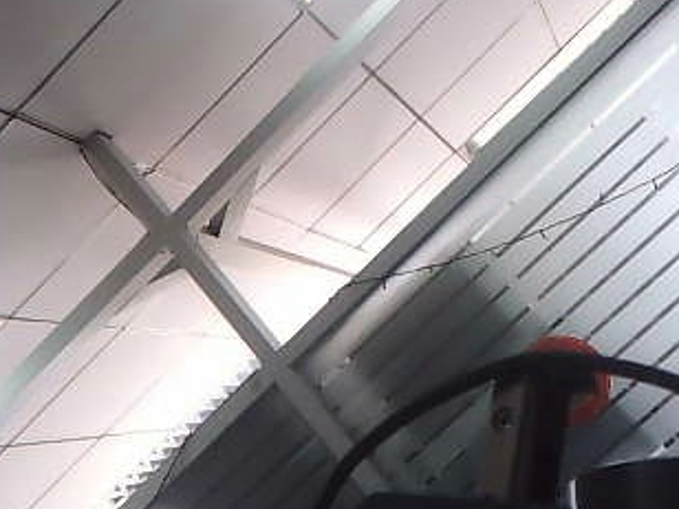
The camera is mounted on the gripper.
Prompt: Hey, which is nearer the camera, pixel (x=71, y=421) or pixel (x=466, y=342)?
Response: pixel (x=466, y=342)

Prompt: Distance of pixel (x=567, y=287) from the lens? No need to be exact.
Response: ~6 ft

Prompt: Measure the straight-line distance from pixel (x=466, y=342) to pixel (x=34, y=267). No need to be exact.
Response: ~4 ft

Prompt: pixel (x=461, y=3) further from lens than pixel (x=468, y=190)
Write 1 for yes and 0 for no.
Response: 1

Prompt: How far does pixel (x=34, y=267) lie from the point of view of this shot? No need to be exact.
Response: ~8 ft

